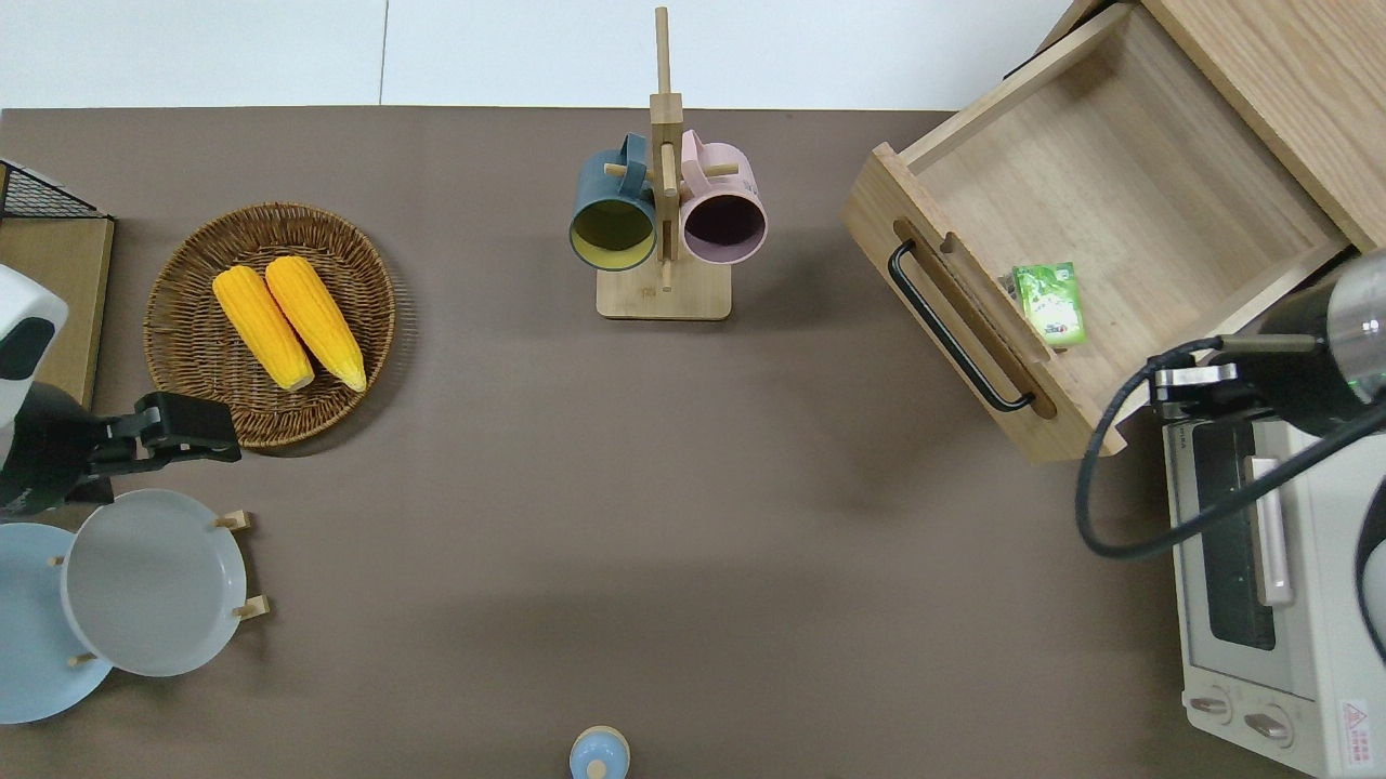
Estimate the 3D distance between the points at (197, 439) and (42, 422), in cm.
7.9
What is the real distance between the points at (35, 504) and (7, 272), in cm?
12.1
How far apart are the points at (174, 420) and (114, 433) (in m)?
0.032
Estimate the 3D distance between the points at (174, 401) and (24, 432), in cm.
7.5
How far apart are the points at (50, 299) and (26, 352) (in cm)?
2.6
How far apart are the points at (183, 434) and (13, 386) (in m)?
0.093
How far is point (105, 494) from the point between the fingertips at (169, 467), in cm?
4.2
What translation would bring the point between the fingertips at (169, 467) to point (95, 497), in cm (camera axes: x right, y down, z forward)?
-3.6, 1.8, -1.9
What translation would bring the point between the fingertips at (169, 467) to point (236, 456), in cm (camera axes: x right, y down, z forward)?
4.8, -0.8, -0.3
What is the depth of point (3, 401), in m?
0.343
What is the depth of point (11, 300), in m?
0.341
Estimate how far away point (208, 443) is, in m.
0.462
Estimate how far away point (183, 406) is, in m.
0.441
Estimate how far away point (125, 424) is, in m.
0.426
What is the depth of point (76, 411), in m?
0.403
